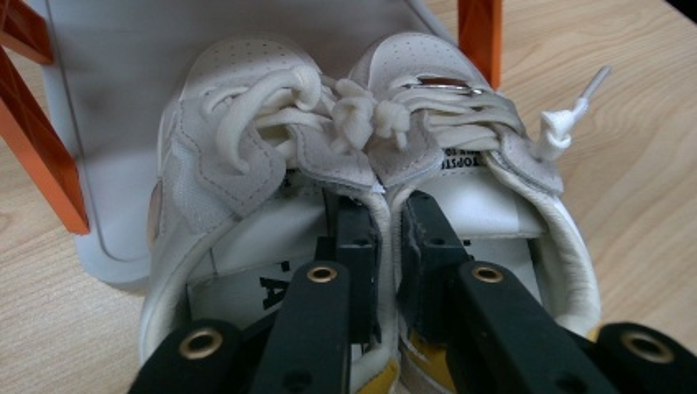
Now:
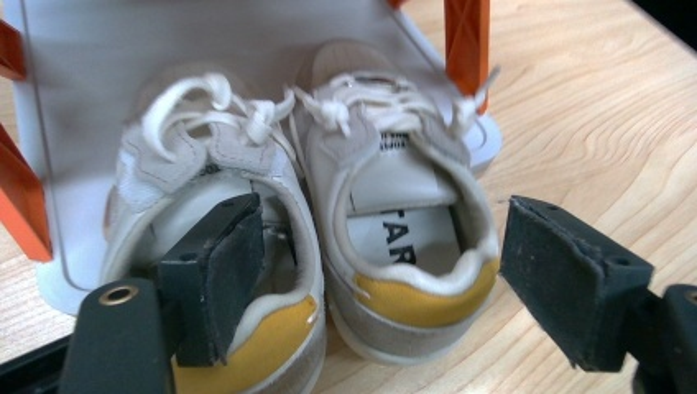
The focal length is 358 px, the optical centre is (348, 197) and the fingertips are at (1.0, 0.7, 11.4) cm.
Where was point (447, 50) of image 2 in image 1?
[460, 29]
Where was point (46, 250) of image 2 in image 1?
[84, 223]
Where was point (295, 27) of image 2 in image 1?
[308, 8]
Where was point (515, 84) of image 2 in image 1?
[526, 61]
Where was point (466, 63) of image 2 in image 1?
[478, 40]
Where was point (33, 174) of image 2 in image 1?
[66, 152]
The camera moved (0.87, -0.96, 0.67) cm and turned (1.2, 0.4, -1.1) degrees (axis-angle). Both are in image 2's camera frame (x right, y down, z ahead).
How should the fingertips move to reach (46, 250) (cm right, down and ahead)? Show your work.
In image 1: (84, 223)
Lens distortion: small
With the camera's turn undone = (84, 223) rotated by (-1.2, -0.4, 1.1) degrees = (79, 226)
Parallax in x = 79 - 46 = 33 px
Pixels from centre = 79 - 348 = -269 px
Depth = (focal length * move right - pixels from centre * move ahead) / parallax = (358 * 0.87 - (-269) * 0.67) / 33 = (311.46 - (-180.23)) / 33 = 491.69 / 33 = 14.9 cm
Right of the camera = (x - centre x) * depth / focal length = (46 - 348) * 14.9 / 358 = -12.6 cm
Down from the camera = (y - centre y) * depth / focal length = (250 - 197) * 14.9 / 358 = 2.2 cm
From the fingertips = (right, down, depth) - fingertips = (-12.6, 2.2, 14.9) - (1.0, 0.7, 11.4) = (-13.6, 1.5, 3.5) cm
Between the fingers? no
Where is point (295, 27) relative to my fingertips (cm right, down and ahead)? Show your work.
In image 1: (308, 8)
Lens distortion: small
With the camera's turn undone = (308, 8) rotated by (-1.2, -0.4, 1.1) degrees = (309, 17)
Parallax in x = 309 - 295 = 14 px
Pixels from centre = 309 - 348 = -39 px
Depth = (focal length * move right - pixels from centre * move ahead) / parallax = (358 * 0.87 - (-39) * 0.67) / 14 = (311.46 - (-26.13)) / 14 = 337.59 / 14 = 24.1 cm
Right of the camera ≈ -3.6 cm
Down from the camera ≈ -11.6 cm
From the fingertips = (right, down, depth) - fingertips = (-3.6, -11.6, 24.1) - (1.0, 0.7, 11.4) = (-4.6, -12.3, 12.7) cm
Between the fingers? no
